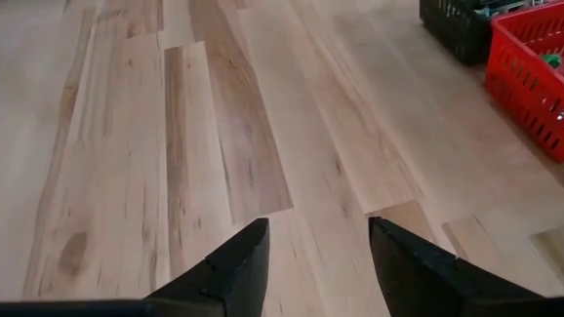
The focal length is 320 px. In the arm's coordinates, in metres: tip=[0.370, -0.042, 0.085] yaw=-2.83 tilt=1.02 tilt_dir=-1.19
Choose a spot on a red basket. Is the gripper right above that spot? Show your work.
Red basket: at (556, 28)
Spot straight below the gripper: (331, 305)
Gap right in the image ~ 0.189 m
Gap up in the image ~ 0.189 m
Image right, in the arm's axes = (cos(yaw), sin(yaw)) = (cos(-2.83), sin(-2.83)) = (-0.952, -0.307)
Image up, in the arm's axes = (-sin(yaw), cos(yaw)) = (0.307, -0.952)
Move = gap right * image right + gap up * image up = 0.189 * (-0.952, -0.307) + 0.189 * (0.307, -0.952) = (-0.122, -0.238) m
New position = tip + move = (0.370, -0.042) + (-0.122, -0.238) = (0.248, -0.280) m
Distance to move = sqrt((-0.122)**2 + (-0.238)**2) = 0.267 m
Lined up (within 0.02 m)? 0.267 >= 0.02, so no
